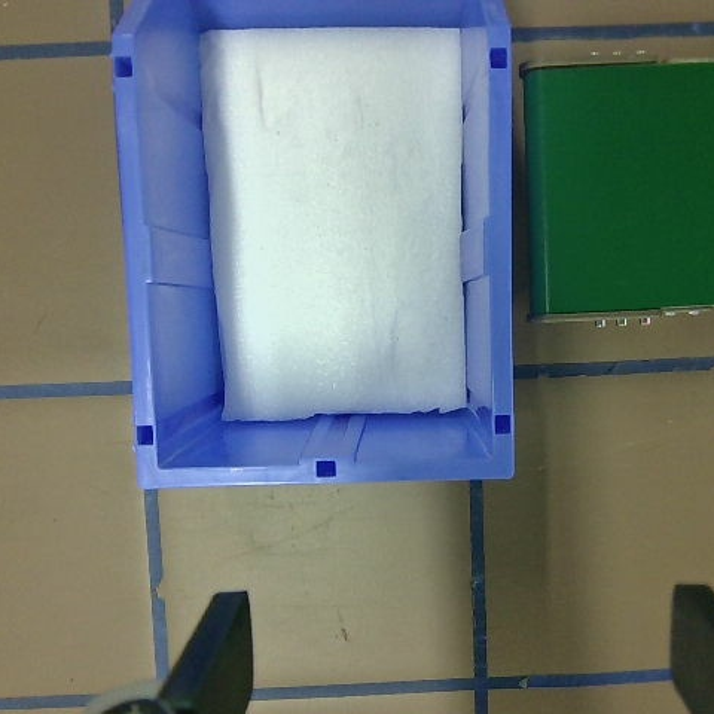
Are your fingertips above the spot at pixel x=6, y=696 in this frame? yes
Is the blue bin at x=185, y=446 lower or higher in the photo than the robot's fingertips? higher
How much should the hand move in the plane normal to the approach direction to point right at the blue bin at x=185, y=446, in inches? left: 5.6in / down: 0.8in
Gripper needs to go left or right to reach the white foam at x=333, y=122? left
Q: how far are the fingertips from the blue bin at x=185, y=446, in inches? about 11.1in
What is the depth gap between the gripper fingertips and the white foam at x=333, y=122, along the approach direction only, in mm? about 320mm
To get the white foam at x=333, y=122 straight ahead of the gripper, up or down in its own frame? up
